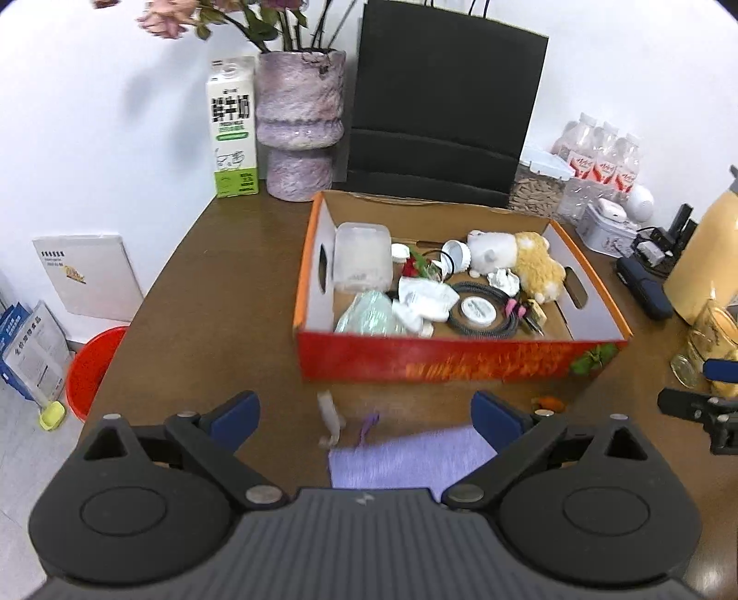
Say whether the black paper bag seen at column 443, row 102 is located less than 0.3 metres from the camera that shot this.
no

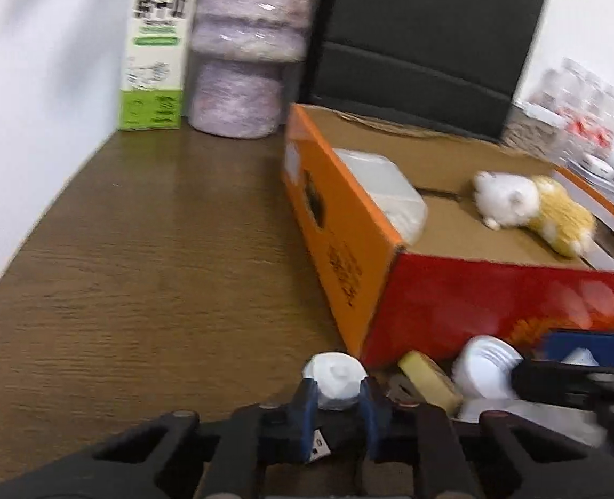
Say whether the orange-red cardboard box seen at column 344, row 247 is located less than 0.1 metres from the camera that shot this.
no

